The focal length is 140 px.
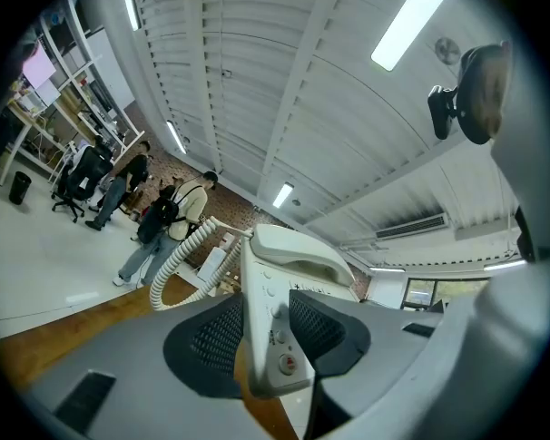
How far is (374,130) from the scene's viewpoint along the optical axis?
1.16m

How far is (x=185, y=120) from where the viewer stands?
2.33 m

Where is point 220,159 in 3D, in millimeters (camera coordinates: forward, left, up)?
(3268, 1417, 1613)

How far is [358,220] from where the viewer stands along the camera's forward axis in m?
2.65

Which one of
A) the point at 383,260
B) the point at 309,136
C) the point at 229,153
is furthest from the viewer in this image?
the point at 383,260

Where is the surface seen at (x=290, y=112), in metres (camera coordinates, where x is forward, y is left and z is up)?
(1.455, -0.214, 1.366)

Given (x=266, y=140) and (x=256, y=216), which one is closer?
(x=266, y=140)

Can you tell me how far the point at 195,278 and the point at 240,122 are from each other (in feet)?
10.19

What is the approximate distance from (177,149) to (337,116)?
4.47 metres

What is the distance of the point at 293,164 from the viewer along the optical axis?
2.31m

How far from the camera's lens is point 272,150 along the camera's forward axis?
6.844 ft

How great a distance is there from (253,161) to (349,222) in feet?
8.28

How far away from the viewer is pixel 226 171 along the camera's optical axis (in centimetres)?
372.2

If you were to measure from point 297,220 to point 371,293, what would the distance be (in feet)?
11.54

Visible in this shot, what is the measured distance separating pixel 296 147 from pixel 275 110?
0.63 meters

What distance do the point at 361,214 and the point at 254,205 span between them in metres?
2.63

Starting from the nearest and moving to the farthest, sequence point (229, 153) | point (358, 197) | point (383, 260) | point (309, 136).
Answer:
point (309, 136)
point (358, 197)
point (229, 153)
point (383, 260)

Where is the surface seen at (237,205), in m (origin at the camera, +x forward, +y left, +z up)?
(3.623, 1.027, 0.398)

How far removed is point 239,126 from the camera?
2025mm

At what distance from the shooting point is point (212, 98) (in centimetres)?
163.1

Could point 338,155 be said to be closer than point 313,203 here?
Yes

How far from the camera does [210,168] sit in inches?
146.00

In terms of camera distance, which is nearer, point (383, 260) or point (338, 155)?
point (338, 155)
